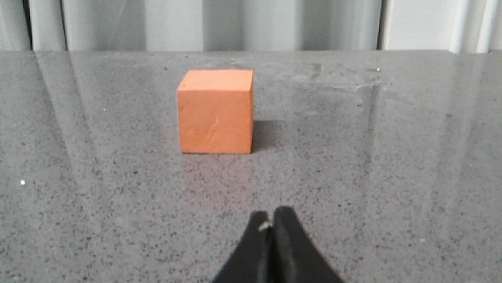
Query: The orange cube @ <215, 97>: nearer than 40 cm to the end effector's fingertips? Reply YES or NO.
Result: YES
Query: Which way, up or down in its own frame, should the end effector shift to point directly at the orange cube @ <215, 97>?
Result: down
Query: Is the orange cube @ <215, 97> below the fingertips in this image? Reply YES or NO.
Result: NO
